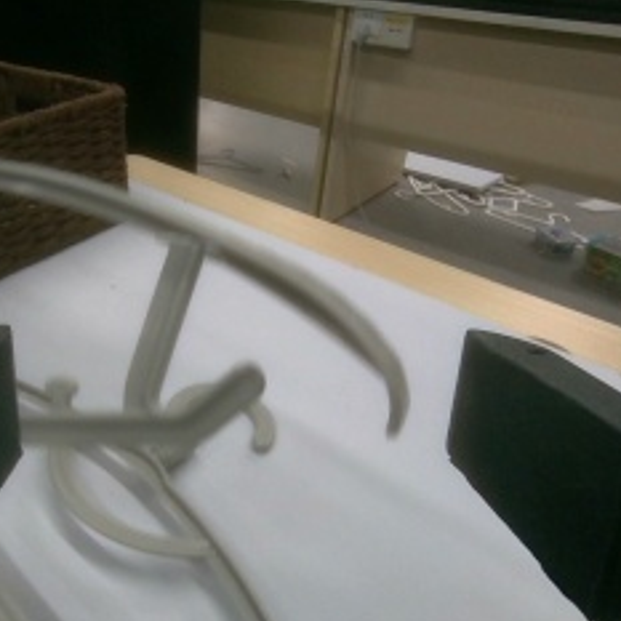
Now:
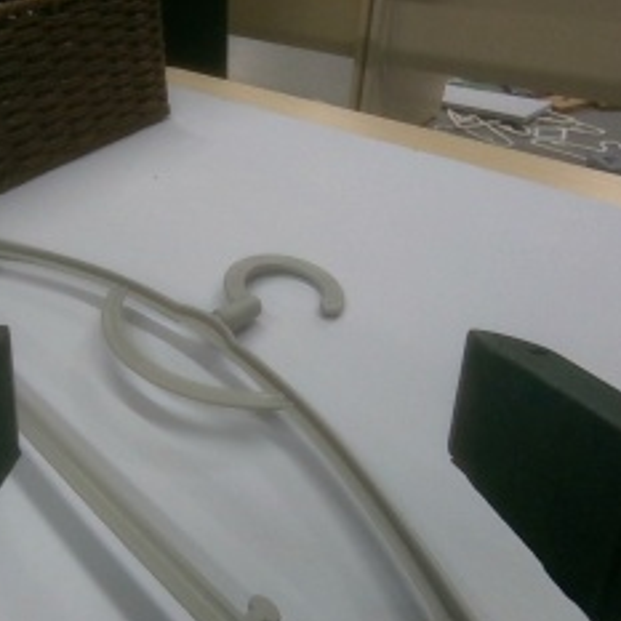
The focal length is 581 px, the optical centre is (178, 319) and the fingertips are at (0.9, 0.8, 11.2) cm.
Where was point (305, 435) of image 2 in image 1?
[225, 583]
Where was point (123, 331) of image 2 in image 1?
[69, 470]
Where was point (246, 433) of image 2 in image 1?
[176, 578]
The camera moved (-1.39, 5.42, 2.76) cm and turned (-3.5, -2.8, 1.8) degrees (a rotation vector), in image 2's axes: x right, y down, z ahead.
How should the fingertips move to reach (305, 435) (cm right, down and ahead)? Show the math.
In image 1: (225, 583)
Lens distortion: small
Without the rotation = (225, 583) rotated by (3.5, 2.8, -1.8) degrees = (260, 541)
Shift in y = 541 - 435 = 106 px
Pixels from centre = 541 - 319 = 222 px
Depth = (focal length * move down - pixels from centre * move ahead) / shift = (581 * 5.42 - 222 * 2.76) / 106 = (3149.02 - 612.72) / 106 = 2536.3 / 106 = 23.9 cm
Right of the camera = (x - centre x) * depth / focal length = (305 - 178) * 23.9 / 581 = 5.2 cm
Down from the camera = (y - centre y) * depth / focal length = (435 - 319) * 23.9 / 581 = 4.8 cm
From the fingertips = (right, down, depth) - fingertips = (5.2, 4.8, 23.9) - (0.9, 0.8, 11.2) = (4.3, 4.0, 12.7) cm
Is that point where the fingertips would close? no
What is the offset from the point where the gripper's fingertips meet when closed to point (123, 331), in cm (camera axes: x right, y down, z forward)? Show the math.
In image 1: (69, 470)
Lens distortion: small
Without the rotation = (69, 470) rotated by (3.5, 2.8, -1.8) degrees = (104, 434)
Shift in y = 434 - 331 = 103 px
Pixels from centre = 434 - 319 = 115 px
Depth = (focal length * move down - pixels from centre * move ahead) / shift = (581 * 5.42 - 115 * 2.76) / 103 = (3149.02 - 317.4) / 103 = 2831.62 / 103 = 27.5 cm
Right of the camera = (x - centre x) * depth / focal length = (123 - 178) * 27.5 / 581 = -2.6 cm
Down from the camera = (y - centre y) * depth / focal length = (331 - 319) * 27.5 / 581 = 0.6 cm
From the fingertips = (right, down, depth) - fingertips = (-2.6, 0.6, 27.5) - (0.9, 0.8, 11.2) = (-3.5, -0.2, 16.3) cm
Is that point where the fingertips would close? no
